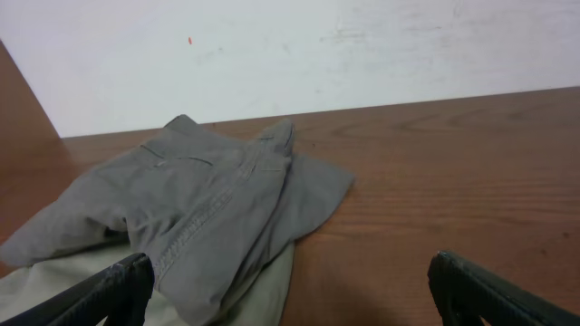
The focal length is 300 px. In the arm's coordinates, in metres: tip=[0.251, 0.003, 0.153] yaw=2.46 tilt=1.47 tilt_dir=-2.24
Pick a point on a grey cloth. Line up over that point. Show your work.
Grey cloth: at (214, 198)
Going straight down, the gripper lands: below the image
Offset right in the image ≈ -0.075 m
Offset up in the image ≈ 0.140 m
Image right, in the arm's axes = (cos(yaw), sin(yaw)) = (cos(2.46), sin(2.46)) = (-0.777, 0.630)
Image up, in the arm's axes = (-sin(yaw), cos(yaw)) = (-0.630, -0.777)
Move = offset right · image right + offset up · image up = -0.075 · (-0.777, 0.630) + 0.140 · (-0.630, -0.777) = (-0.030, -0.156) m
Goal = tip + move = (0.251, 0.003) + (-0.030, -0.156) = (0.221, -0.153) m
Length of the move = √((-0.030)² + (-0.156)²) = 0.159 m
Lined up before the move (within 0.02 m)? 0.159 ≥ 0.02, so no
